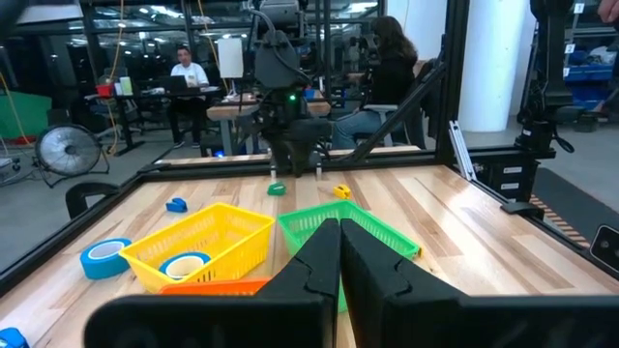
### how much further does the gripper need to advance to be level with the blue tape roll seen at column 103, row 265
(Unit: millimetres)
234 millimetres.

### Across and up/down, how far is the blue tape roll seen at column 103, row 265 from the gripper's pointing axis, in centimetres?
Left by 27.4 centimetres; down by 18.4 centimetres.

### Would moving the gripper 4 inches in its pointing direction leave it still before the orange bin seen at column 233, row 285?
Yes.

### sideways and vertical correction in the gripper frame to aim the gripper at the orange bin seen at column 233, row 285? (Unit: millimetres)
Left by 84 millimetres; down by 140 millimetres.

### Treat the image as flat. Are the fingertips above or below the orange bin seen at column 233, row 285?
Above.

